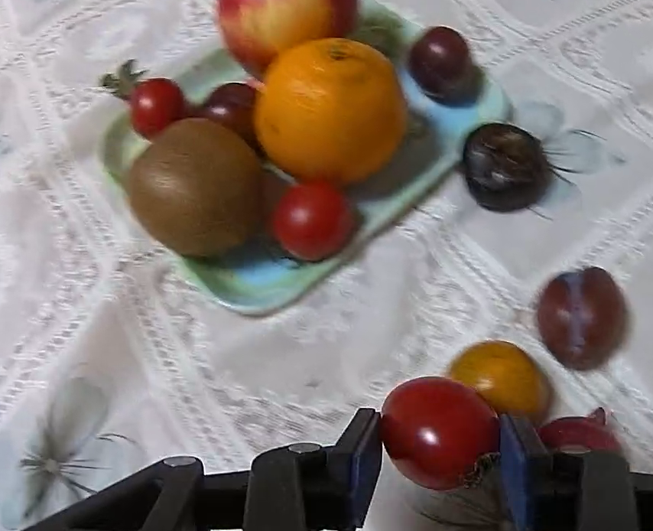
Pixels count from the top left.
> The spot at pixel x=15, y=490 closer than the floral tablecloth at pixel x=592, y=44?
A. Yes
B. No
A
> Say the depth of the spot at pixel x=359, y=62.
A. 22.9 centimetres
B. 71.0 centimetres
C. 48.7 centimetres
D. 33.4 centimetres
A
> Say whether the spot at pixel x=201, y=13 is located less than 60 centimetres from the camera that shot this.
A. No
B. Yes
B
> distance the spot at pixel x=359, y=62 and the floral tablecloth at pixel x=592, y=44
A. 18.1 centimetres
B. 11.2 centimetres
A
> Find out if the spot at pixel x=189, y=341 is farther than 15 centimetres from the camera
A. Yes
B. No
A
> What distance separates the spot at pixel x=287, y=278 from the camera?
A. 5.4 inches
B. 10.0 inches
B
